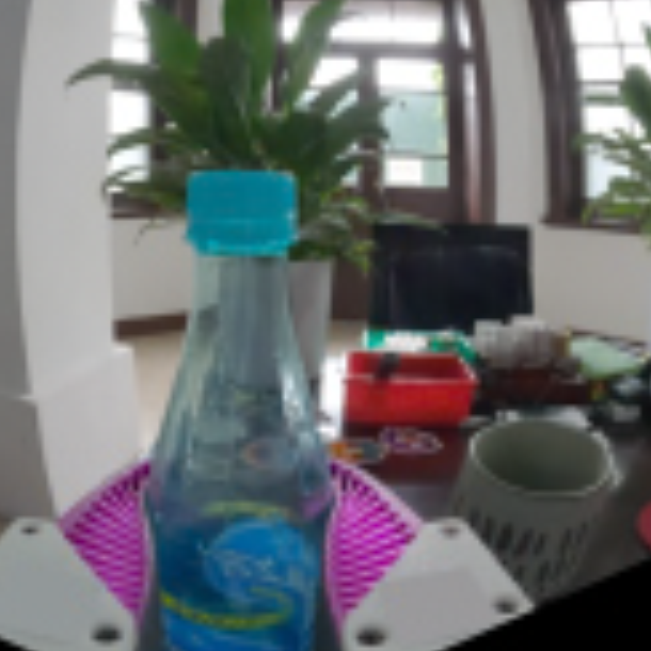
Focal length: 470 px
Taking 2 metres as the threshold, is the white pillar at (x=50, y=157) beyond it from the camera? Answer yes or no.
no
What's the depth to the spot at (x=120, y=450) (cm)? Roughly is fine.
approx. 149 centimetres
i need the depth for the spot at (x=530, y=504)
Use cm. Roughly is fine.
approx. 21 centimetres
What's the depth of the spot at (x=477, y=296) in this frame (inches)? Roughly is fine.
approx. 41 inches
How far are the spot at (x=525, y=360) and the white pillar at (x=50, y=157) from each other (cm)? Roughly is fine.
approx. 118 centimetres
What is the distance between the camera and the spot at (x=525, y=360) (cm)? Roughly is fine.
approx. 56 centimetres
